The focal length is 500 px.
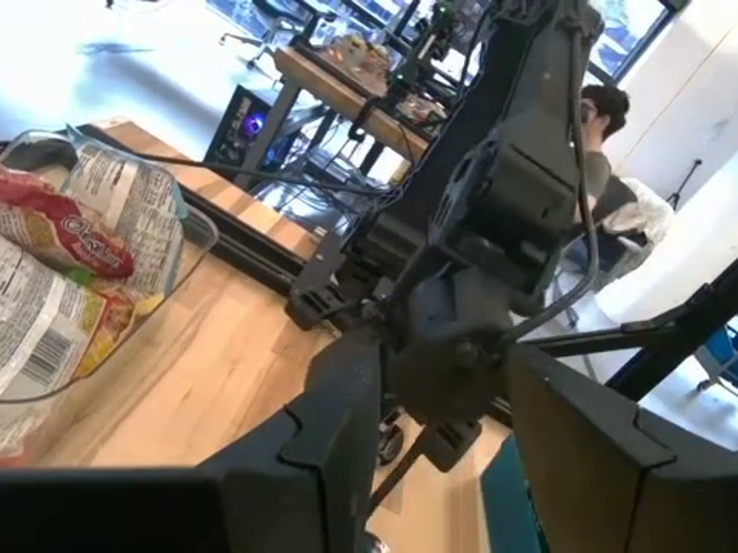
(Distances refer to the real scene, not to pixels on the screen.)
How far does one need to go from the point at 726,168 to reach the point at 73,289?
4468mm

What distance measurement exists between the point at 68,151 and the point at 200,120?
2.946 m

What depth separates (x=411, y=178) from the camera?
21.56 inches

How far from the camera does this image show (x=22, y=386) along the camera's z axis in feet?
0.962

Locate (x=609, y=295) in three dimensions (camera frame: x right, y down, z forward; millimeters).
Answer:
(1953, 155, 3892)

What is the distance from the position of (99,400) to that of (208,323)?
5.60 inches

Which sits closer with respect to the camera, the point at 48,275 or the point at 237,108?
the point at 48,275

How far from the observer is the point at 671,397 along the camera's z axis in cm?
353.6

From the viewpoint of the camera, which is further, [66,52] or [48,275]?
[66,52]

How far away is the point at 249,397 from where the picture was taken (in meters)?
0.470

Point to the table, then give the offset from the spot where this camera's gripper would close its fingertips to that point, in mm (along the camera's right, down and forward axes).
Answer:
(257, 357), offset (-130, 62, 406)

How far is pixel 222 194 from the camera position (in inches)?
28.55

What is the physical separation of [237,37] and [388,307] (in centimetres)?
493.6

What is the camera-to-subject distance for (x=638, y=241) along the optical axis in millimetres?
3414

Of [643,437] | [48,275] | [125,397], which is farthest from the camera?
[125,397]

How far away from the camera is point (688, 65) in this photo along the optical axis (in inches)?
141.29

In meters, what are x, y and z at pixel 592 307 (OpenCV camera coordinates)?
(1.785, 0.251, 3.837)

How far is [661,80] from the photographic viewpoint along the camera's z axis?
3.662 meters
